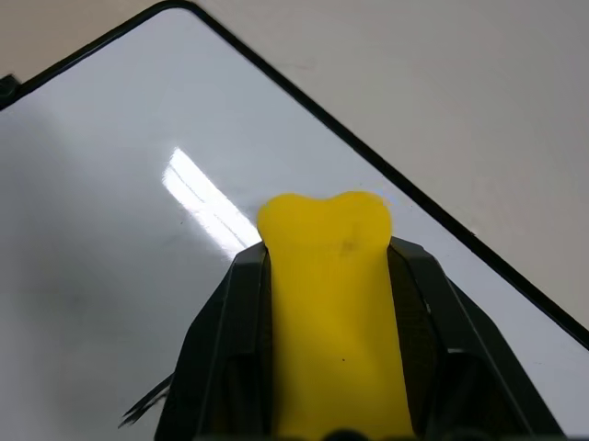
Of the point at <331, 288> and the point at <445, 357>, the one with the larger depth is the point at <331, 288>.
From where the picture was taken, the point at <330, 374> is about eighty-one millimetres away.
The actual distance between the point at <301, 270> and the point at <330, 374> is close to twenty-five millimetres.
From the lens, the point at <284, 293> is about eighty-nine millimetres away.
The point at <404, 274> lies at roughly eighty millimetres from the camera.
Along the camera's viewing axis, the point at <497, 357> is sixty-two millimetres out.
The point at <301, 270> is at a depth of ninety-one millimetres.
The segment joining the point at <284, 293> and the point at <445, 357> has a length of thirty-nine millimetres.
